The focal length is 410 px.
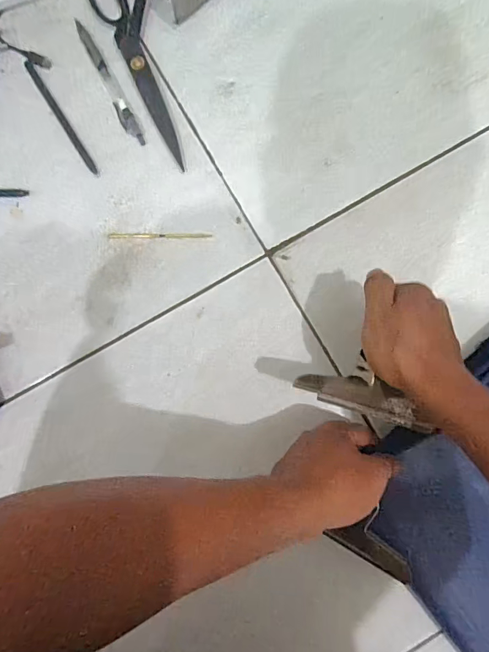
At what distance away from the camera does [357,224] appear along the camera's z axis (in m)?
0.43

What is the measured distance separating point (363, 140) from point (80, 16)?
31.5 cm

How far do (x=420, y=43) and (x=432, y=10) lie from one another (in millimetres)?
38

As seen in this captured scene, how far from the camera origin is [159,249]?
416 millimetres

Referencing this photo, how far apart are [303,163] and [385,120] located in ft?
0.33

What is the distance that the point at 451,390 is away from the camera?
11.08 inches

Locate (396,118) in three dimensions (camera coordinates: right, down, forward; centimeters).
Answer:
(16.0, -21.8, 43.0)

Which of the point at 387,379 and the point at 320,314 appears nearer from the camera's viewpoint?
the point at 387,379

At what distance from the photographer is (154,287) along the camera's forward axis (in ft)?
1.36

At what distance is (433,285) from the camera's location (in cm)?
41.8

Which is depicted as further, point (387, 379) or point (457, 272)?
point (457, 272)

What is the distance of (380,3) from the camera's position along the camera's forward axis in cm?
44.0

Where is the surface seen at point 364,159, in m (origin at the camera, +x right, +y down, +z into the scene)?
(0.125, -0.173, 0.425)

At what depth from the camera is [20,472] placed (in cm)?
39.4

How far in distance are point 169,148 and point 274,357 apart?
23.7 cm

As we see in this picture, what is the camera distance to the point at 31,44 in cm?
41.9

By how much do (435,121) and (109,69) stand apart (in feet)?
1.13

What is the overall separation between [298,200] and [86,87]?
0.803ft

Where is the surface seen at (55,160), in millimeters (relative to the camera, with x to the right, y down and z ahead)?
(-193, -169, 416)

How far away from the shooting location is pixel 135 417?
1.253 ft

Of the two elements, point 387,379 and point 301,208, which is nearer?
point 387,379
